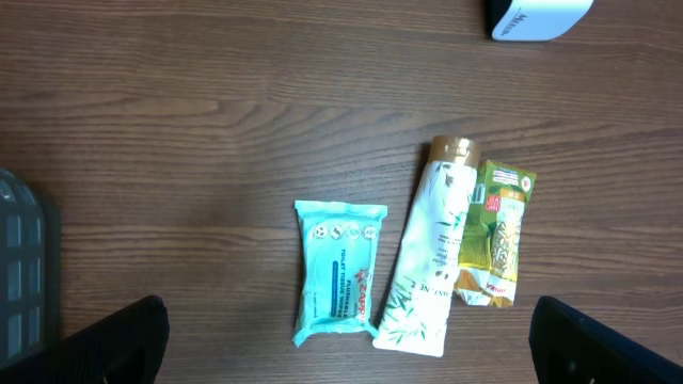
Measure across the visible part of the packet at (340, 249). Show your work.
True size: about 11.7 cm
Edges: (339, 332), (341, 203)
Apparent size = sqrt((341 - 339)^2 + (332 - 203)^2) = 129 px
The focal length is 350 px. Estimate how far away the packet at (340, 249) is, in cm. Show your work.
Depth = focal length * true size / apparent size = 350 * 11.7 / 129 = 31.7 cm
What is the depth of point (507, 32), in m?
0.372
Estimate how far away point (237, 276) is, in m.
0.326
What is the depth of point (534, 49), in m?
0.395
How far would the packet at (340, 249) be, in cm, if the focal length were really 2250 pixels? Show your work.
Depth = focal length * true size / apparent size = 2250 * 11.7 / 129 = 204.1 cm
